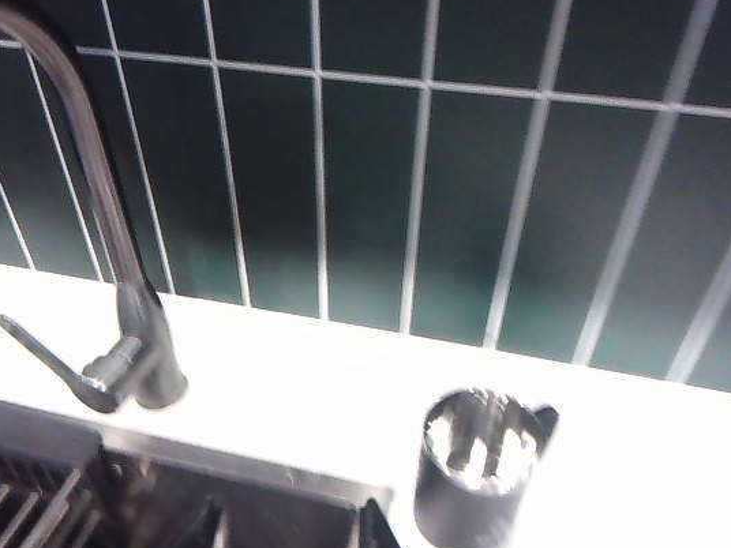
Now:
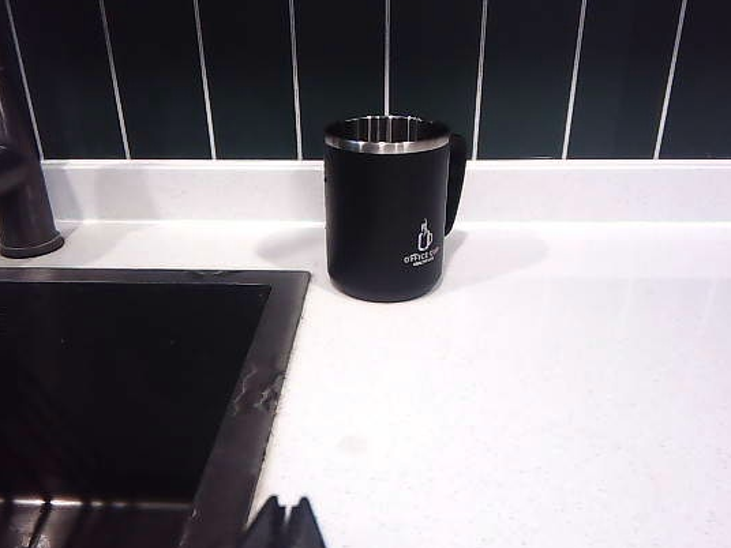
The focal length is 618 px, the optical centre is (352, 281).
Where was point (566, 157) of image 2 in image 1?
[680, 381]
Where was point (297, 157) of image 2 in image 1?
[402, 331]
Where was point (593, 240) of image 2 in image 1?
[687, 478]
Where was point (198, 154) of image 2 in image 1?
[310, 310]
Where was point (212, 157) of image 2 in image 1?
[323, 317]
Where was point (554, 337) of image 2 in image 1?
out of view
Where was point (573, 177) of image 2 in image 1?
[682, 405]
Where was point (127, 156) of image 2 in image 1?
[247, 305]
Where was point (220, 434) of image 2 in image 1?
out of view
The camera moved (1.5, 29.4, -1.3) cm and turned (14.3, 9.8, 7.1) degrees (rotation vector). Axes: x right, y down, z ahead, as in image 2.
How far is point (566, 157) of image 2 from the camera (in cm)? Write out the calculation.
In image 1: (680, 381)
Lens distortion: small
Corrected for the turn = (680, 381) rotated by (-14.3, -9.8, -7.1) degrees = (589, 499)
Parallax in y = 499 − 157 = 342 px
Pixels from centre = 499 − 281 = 218 px
Depth = (focal length × move down − pixels from centre × move ahead) / parallax = (618 × 29.4 − 218 × (-1.3)) / 342 = (18169.2 − (-283.4)) / 342 = 18452.6 / 342 = 54.0 cm
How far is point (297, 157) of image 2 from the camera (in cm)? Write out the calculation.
In image 1: (402, 331)
Lens distortion: small
Corrected for the turn = (402, 331) rotated by (-14.3, -9.8, -7.1) degrees = (312, 493)
Parallax in y = 493 − 157 = 336 px
Pixels from centre = 493 − 281 = 212 px
Depth = (focal length × move down − pixels from centre × move ahead) / parallax = (618 × 29.4 − 212 × (-1.3)) / 336 = (18169.2 − (-275.6)) / 336 = 18444.8 / 336 = 54.9 cm
